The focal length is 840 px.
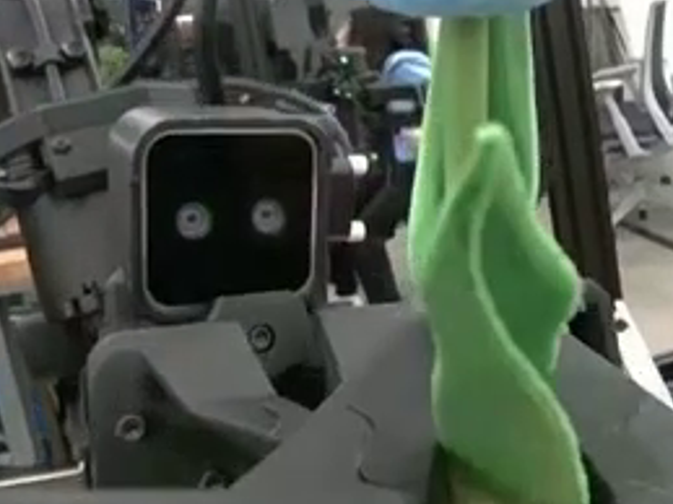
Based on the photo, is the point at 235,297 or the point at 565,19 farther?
the point at 565,19

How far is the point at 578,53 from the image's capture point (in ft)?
1.92

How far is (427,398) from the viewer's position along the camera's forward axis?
76 mm

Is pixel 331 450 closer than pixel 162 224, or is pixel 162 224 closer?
pixel 331 450

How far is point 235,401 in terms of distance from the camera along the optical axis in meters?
0.15

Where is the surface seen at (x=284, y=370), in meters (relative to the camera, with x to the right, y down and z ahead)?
(-0.011, 0.026, 0.191)

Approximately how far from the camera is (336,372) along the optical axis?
170 millimetres

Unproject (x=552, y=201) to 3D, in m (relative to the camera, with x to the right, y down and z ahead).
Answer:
(0.159, -0.038, 0.610)

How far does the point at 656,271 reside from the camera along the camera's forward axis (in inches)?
132.51

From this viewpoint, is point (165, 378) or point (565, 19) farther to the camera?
point (565, 19)

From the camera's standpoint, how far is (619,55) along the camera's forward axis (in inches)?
153.26

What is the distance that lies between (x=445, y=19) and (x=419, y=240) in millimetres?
19

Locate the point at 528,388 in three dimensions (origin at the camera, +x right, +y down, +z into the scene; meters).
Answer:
(0.015, 0.011, 0.067)

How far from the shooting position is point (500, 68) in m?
0.07

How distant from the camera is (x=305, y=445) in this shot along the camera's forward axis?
0.07 m

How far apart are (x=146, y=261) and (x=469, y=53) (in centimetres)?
14.0

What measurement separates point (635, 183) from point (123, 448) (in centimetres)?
410.7

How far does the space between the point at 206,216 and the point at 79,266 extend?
0.07 meters

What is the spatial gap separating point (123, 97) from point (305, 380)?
0.360 feet

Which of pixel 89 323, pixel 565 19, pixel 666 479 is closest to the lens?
pixel 666 479

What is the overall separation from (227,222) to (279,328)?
0.094 ft

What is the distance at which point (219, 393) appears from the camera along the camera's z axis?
154 millimetres

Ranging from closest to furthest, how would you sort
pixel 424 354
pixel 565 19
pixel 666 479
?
pixel 666 479, pixel 424 354, pixel 565 19
